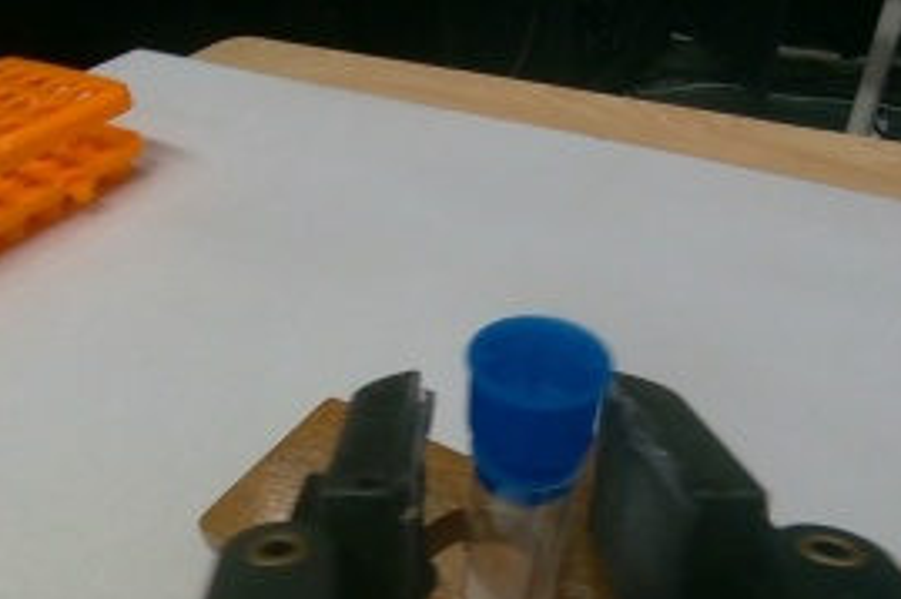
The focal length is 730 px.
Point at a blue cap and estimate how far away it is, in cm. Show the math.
Pixel: (540, 363)
Opposite edges: (540, 319), (540, 490)
Size in pixels = 490 − 319 = 171 px
True size ≈ 1.7 cm
Distance = focal length × true size / size in pixels = 730 × 1.7 / 171 = 7.3 cm
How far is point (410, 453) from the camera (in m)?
0.082
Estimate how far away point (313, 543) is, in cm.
7.2
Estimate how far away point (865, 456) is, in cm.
21.8
